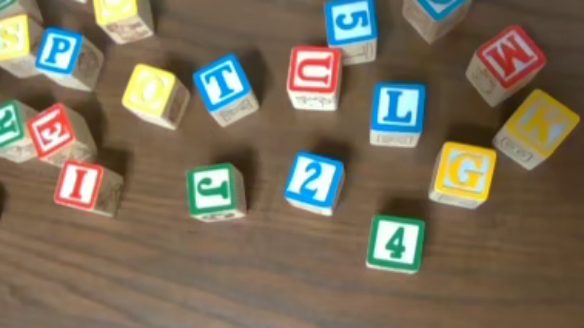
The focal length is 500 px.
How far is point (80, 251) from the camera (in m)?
0.35
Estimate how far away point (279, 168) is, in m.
0.34
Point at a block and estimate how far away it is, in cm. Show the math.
Pixel: (544, 122)
Endpoints: (515, 113), (557, 148)
Size in pixels = √((557 − 515)² + (148 − 113)²) = 55 px
Actual size ≈ 3.0 cm
Depth = focal length × actual size ÷ size in pixels = 500 × 3.0 ÷ 55 = 27.3 cm
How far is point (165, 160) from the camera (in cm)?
35.1
